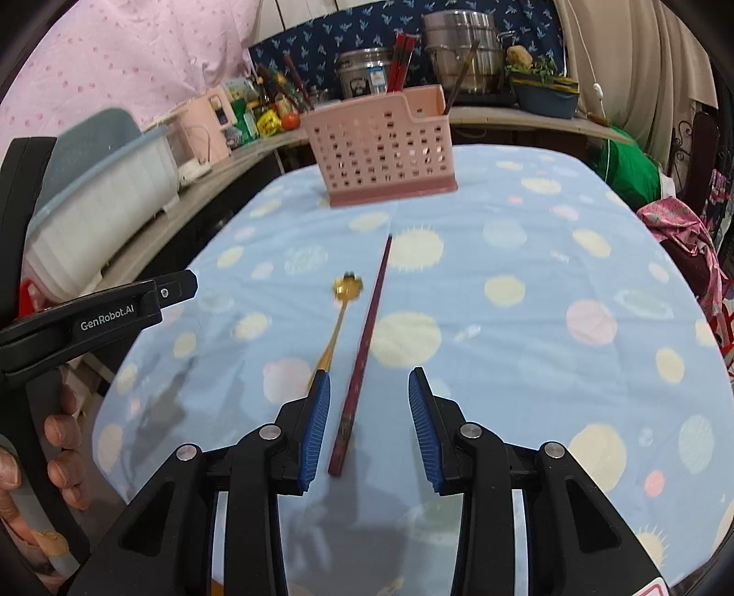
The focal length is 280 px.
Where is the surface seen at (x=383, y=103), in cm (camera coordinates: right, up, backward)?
(1.8, 24.2, -27.3)

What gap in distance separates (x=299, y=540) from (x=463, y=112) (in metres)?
0.95

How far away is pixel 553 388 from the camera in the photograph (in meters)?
0.15

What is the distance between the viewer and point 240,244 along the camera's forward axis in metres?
0.39

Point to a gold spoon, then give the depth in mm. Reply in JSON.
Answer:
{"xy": [342, 312], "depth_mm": 243}

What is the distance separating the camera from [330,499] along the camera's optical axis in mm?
140

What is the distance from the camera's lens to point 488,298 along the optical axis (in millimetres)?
215

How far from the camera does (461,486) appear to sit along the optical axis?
0.207 ft

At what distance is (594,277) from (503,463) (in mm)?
230

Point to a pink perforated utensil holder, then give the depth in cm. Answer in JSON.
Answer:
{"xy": [386, 151], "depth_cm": 32.2}

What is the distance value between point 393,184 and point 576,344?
29.4cm

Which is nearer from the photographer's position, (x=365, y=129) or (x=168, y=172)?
(x=365, y=129)

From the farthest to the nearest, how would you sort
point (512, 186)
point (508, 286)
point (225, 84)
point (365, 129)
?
1. point (225, 84)
2. point (512, 186)
3. point (365, 129)
4. point (508, 286)

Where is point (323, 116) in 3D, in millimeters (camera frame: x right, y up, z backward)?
(-57, 240, -294)

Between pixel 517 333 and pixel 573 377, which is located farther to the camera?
pixel 517 333

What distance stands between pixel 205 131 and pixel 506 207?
83.4 centimetres

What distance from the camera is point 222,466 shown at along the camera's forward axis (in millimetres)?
66

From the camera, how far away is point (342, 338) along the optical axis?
8.79 inches

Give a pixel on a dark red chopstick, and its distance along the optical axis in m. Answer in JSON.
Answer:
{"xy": [367, 339], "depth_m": 0.215}

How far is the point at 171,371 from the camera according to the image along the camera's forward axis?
24.1 centimetres
